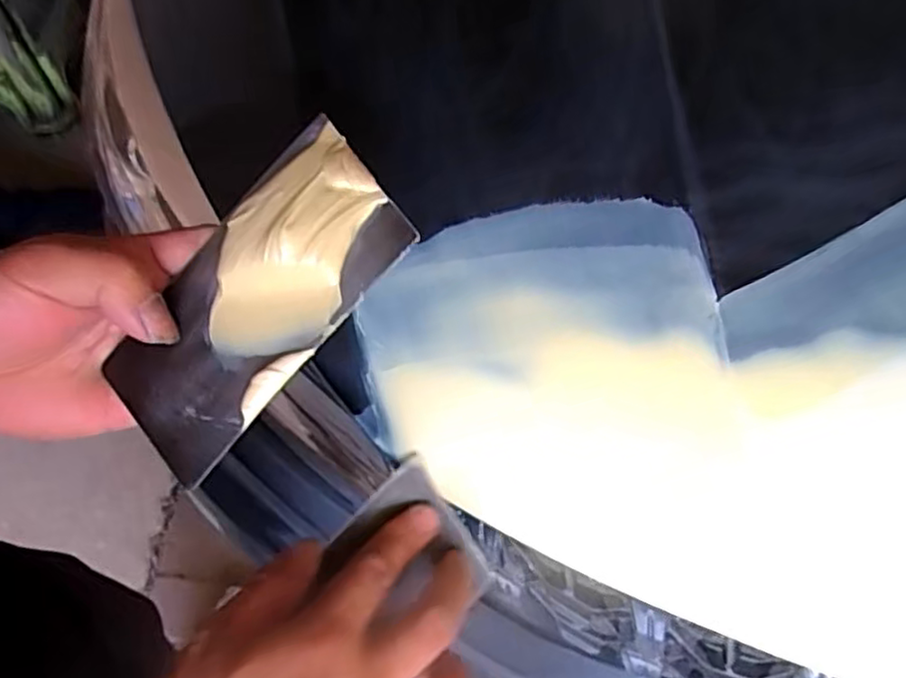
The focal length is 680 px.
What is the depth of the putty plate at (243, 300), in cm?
25.9
